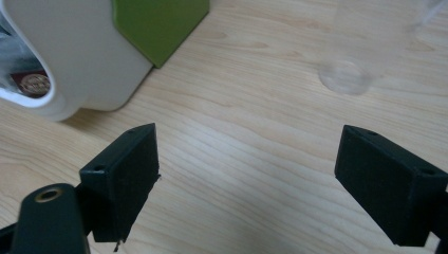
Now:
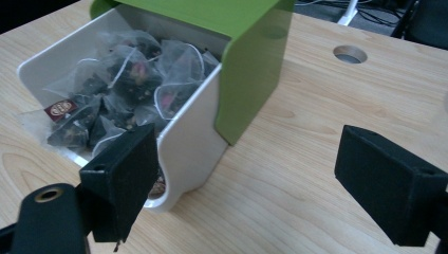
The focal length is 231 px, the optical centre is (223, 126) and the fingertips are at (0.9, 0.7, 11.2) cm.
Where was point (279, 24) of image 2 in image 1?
out of view
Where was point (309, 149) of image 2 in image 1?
[239, 63]
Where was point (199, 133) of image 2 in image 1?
[94, 27]
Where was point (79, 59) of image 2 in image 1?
out of view
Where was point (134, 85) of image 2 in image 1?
out of view
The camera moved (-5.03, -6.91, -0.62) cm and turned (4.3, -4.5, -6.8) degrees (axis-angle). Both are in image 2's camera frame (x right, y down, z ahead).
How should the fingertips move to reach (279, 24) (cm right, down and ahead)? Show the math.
Match in image 1: out of view, so can't triangulate
Depth by eye ≈ 21.5 cm
Right of the camera = (x - centre x) * depth / focal length = (279 - 223) * 21.5 / 231 = 5.2 cm
Down from the camera = (y - centre y) * depth / focal length = (24 - 126) * 21.5 / 231 = -9.5 cm
Offset = (right, down, depth) - fingertips = (5.2, -9.5, 21.5) - (0.9, 0.7, 11.2) = (4.3, -10.2, 10.3) cm
Between the fingers? no
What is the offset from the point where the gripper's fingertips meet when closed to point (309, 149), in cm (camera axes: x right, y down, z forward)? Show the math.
Match in image 1: (239, 63)
Lens distortion: small
Without the rotation = (239, 63) rotated by (-4.3, 4.5, 6.8) degrees = (263, 84)
Disparity in y = 84 - 149 = -65 px
Pixels from centre = 84 - 126 = -42 px
Depth = (focal length * move down - pixels from centre * move ahead) / disparity = (231 * (-6.91) - (-42) * (-0.62)) / (-65) = (-1596.21 - 26.04) / (-65) = -1622.25 / (-65) = 25.0 cm
Right of the camera = (x - centre x) * depth / focal length = (309 - 223) * 25.0 / 231 = 9.3 cm
Down from the camera = (y - centre y) * depth / focal length = (149 - 126) * 25.0 / 231 = 2.5 cm
Offset = (right, down, depth) - fingertips = (9.3, 2.5, 25.0) - (0.9, 0.7, 11.2) = (8.4, 1.8, 13.8) cm
Between the fingers? no
